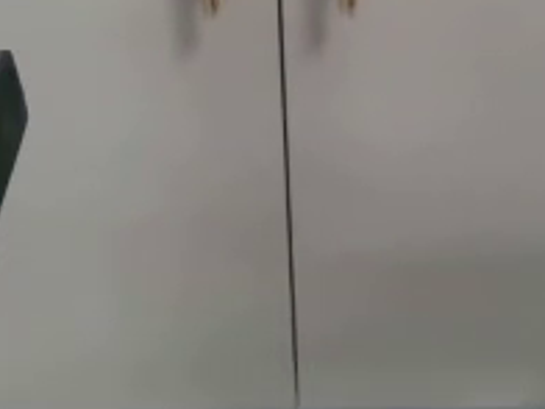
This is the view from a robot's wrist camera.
Along the camera's viewing axis, the point at column 240, row 293 is 0.744 m out.
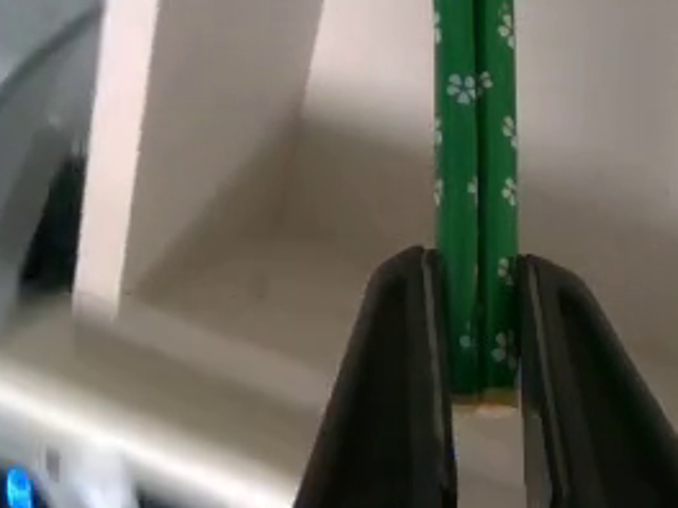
Along the camera's viewing axis, the point at column 255, row 506 is 0.252 m out.
